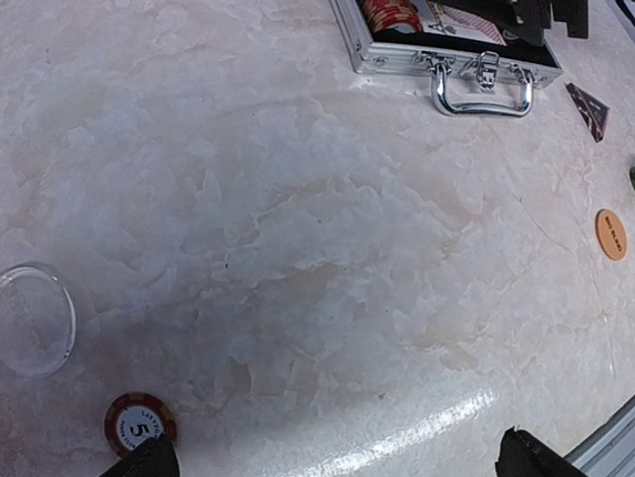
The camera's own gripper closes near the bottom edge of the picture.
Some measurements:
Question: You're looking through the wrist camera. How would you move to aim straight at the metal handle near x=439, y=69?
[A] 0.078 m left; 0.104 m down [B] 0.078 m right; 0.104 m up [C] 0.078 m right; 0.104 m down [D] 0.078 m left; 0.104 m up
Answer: B

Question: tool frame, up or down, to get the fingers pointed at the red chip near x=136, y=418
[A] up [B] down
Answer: B

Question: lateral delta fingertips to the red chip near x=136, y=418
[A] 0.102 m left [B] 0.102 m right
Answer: A

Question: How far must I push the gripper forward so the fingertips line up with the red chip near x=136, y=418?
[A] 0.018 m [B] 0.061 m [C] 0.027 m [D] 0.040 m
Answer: B

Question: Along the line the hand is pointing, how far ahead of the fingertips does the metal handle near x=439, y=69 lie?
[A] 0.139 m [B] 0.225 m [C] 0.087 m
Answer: B

